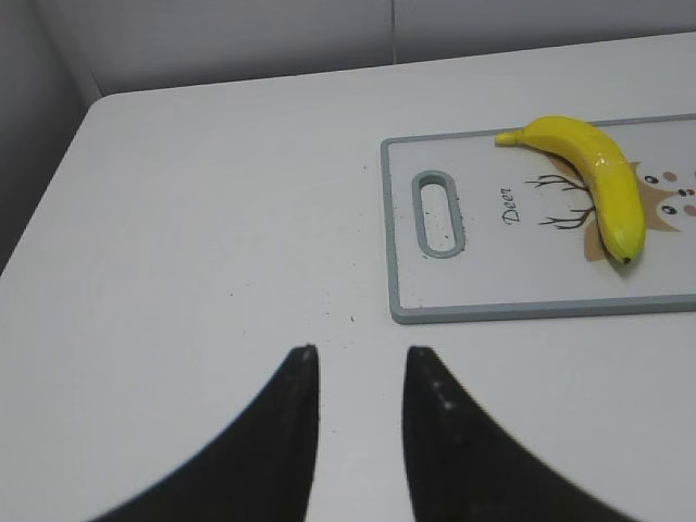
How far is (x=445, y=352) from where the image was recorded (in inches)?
15.25

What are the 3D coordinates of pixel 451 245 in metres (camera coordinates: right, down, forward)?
(0.087, 0.002, 0.448)

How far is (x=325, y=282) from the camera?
441 mm

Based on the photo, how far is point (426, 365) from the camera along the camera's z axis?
0.106 m

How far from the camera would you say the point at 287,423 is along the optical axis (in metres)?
0.085

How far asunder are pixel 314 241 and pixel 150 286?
0.475 feet

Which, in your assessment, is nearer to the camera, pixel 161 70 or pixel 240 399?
pixel 240 399

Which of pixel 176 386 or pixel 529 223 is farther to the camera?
pixel 529 223

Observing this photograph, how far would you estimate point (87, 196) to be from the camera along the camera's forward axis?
0.548 metres

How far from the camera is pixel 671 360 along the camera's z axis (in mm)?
369

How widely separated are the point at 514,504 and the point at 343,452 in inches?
11.85

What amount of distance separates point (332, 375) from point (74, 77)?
1.849 ft

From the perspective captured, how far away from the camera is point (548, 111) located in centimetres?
56.9

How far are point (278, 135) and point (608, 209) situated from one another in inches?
13.30

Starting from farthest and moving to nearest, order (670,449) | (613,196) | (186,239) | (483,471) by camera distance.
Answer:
(186,239)
(613,196)
(670,449)
(483,471)

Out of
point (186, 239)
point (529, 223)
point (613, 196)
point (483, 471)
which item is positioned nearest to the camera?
point (483, 471)

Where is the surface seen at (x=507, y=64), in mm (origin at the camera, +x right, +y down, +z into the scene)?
(188, -212, 639)

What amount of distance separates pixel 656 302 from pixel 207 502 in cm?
40.9

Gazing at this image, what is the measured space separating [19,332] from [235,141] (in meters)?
0.276

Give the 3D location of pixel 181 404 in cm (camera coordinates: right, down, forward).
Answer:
(-11.9, 11.4, 38.1)

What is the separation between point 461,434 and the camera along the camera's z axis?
82mm

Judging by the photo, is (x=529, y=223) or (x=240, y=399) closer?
(x=240, y=399)

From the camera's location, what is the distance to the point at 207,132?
0.604 metres
